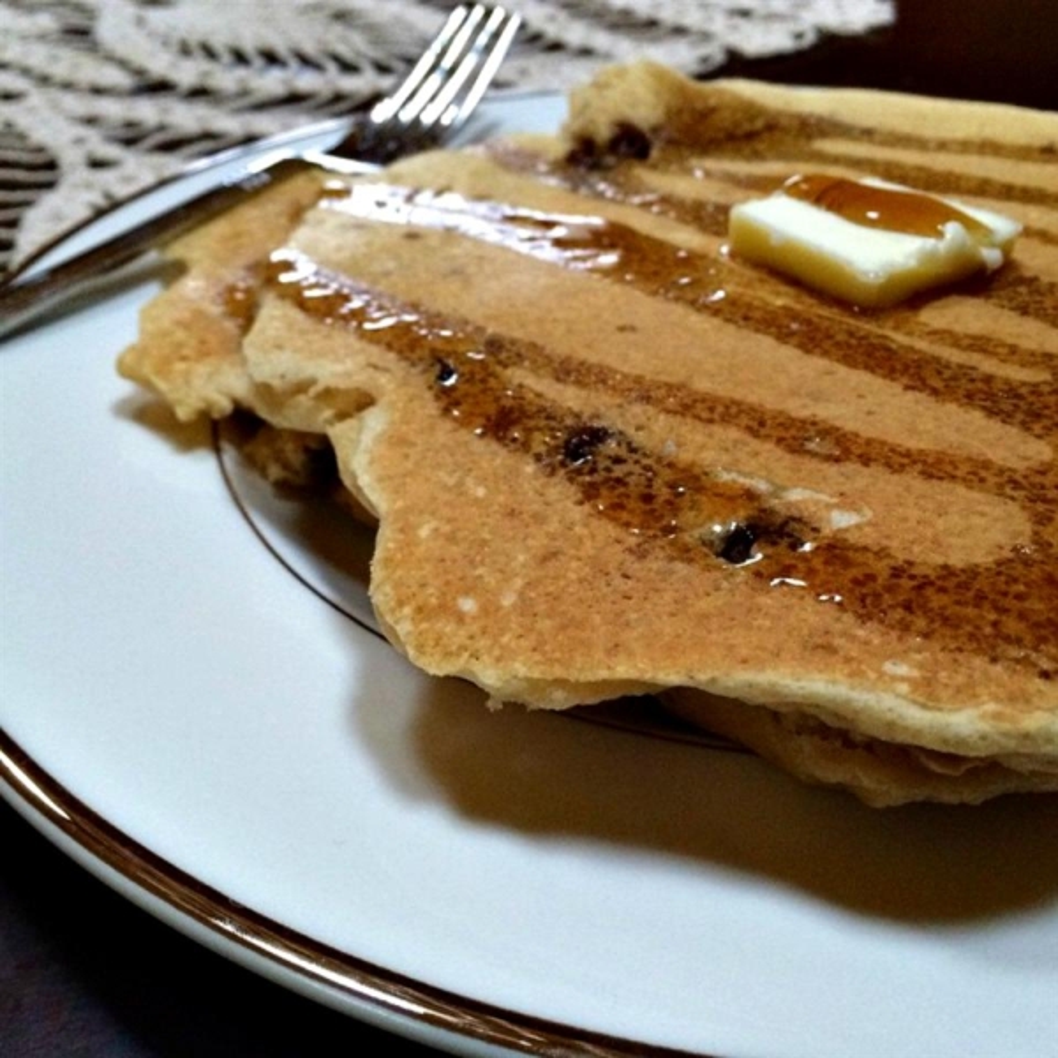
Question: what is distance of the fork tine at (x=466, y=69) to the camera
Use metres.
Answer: 0.399 metres

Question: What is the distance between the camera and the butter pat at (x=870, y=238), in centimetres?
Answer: 28.7 centimetres

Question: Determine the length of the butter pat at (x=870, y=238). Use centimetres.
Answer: 4.3 centimetres

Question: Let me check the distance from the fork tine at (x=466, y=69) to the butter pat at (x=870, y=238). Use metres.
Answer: 0.141 metres

